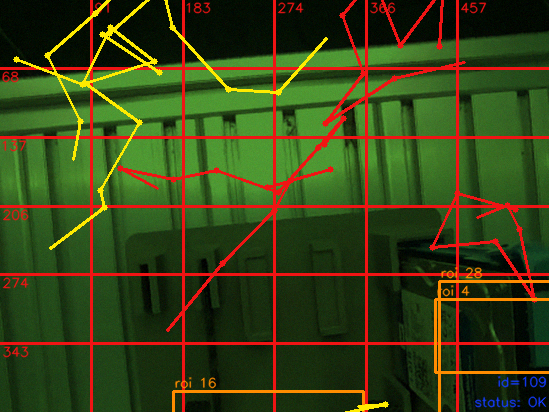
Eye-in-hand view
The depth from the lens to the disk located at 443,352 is 23.3 cm.
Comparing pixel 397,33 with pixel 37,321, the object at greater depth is pixel 397,33.
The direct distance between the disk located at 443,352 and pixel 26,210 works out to 27.0 cm.
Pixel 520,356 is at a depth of 17.3 cm.
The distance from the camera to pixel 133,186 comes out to 32.2 cm.
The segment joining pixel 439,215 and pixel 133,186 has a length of 20.3 cm.
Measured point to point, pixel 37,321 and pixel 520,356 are 28.6 cm apart.
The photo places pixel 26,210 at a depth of 31.8 cm.
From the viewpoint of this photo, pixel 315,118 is 33.0 cm away.
